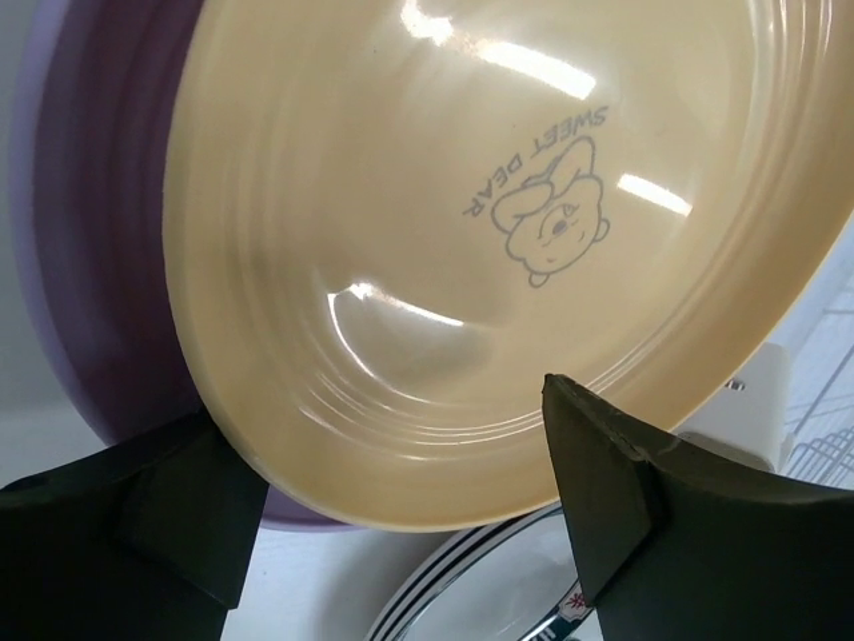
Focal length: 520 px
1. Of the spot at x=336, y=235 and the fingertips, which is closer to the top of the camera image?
the spot at x=336, y=235
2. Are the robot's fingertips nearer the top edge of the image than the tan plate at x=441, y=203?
no
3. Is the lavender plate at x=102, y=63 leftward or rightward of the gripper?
left
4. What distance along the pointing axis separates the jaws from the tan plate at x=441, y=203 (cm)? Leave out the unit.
2
